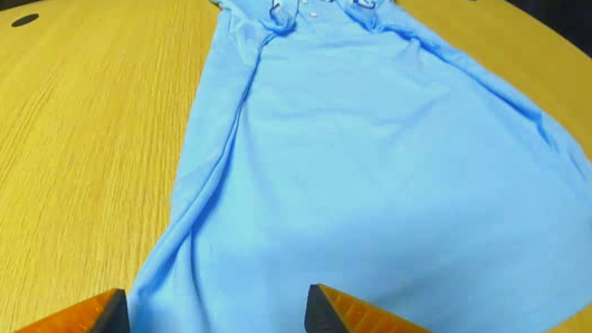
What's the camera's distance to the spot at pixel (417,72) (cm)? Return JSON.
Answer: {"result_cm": 32.5}
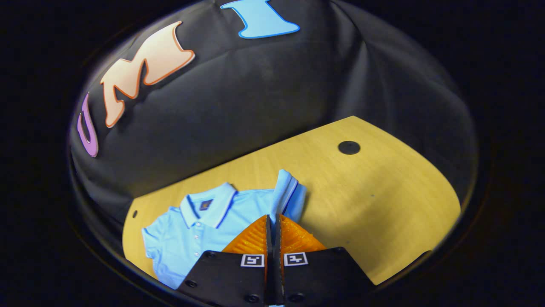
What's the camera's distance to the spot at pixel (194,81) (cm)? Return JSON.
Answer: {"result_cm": 23.2}
